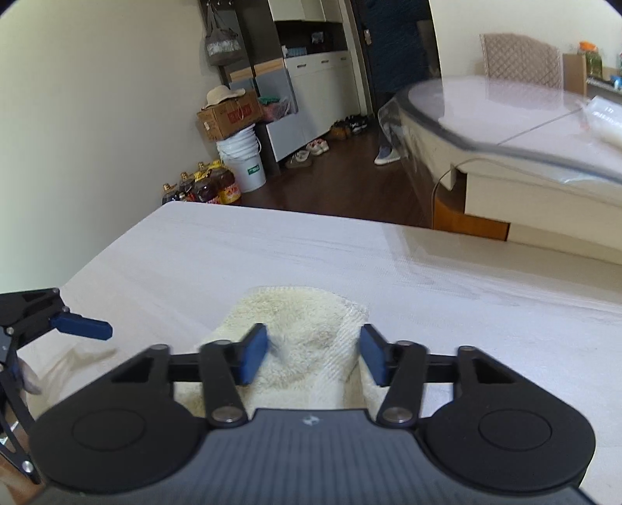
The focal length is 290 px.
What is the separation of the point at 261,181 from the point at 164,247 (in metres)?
1.816

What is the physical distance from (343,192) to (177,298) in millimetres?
1593

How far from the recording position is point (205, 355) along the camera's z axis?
0.083 m

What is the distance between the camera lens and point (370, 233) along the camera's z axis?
27.6 cm

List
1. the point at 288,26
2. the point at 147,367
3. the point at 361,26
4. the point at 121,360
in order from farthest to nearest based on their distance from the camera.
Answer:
1. the point at 361,26
2. the point at 288,26
3. the point at 121,360
4. the point at 147,367

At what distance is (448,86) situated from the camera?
0.424 metres

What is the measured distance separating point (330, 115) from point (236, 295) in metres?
2.685

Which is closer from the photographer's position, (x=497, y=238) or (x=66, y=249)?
(x=497, y=238)

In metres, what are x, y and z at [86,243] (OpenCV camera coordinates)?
(-1.362, -0.121, 1.340)

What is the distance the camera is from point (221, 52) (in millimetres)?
1631

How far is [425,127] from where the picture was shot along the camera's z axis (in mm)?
237

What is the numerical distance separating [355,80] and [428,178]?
314.2cm

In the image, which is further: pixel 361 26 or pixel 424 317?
pixel 361 26

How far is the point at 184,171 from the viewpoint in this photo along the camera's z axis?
179.8 centimetres

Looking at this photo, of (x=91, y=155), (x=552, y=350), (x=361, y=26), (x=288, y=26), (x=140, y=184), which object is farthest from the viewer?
(x=361, y=26)

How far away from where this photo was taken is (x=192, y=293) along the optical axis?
10.28 inches

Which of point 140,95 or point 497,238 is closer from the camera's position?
point 497,238

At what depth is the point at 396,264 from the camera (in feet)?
0.771

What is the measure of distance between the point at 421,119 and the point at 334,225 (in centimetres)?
14.5

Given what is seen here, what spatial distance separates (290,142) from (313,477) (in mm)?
2354

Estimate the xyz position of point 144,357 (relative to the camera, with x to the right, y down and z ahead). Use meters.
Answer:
(-0.053, 0.030, 0.077)

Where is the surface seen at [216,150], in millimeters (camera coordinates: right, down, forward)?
(-718, -850, 1962)

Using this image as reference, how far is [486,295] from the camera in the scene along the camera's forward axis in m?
0.186
